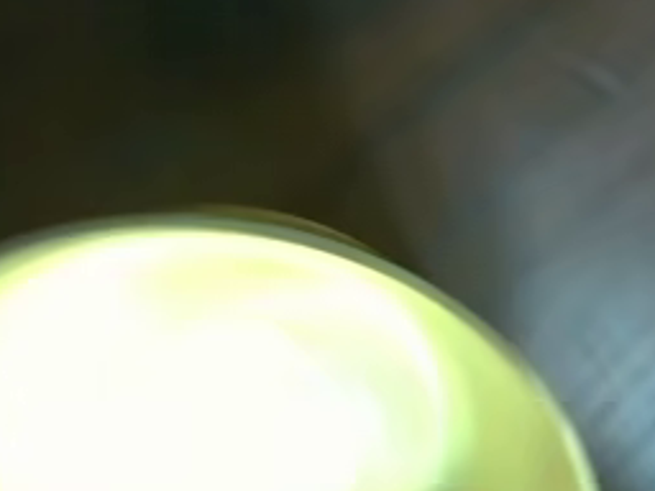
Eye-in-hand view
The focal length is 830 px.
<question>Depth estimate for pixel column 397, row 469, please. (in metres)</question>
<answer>0.17 m.</answer>
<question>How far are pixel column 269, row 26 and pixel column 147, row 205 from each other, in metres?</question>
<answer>0.04 m.</answer>
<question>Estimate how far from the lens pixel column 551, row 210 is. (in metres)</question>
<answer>0.15 m.</answer>
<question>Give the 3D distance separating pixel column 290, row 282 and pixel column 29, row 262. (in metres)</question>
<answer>0.05 m.</answer>
